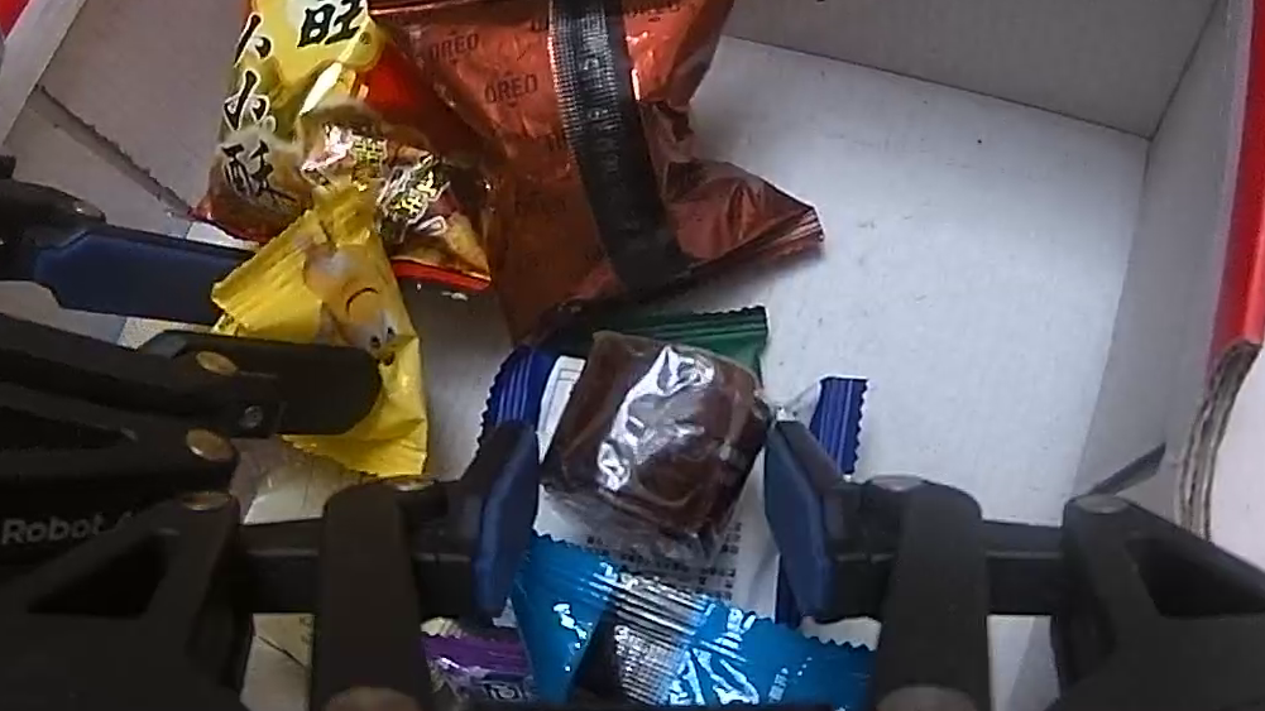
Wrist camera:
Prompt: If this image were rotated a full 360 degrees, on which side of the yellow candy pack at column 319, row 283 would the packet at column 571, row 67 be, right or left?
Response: right

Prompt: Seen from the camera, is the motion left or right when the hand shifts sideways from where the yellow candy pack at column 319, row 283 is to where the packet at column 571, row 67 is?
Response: right

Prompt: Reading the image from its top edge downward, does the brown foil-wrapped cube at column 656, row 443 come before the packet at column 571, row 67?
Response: no

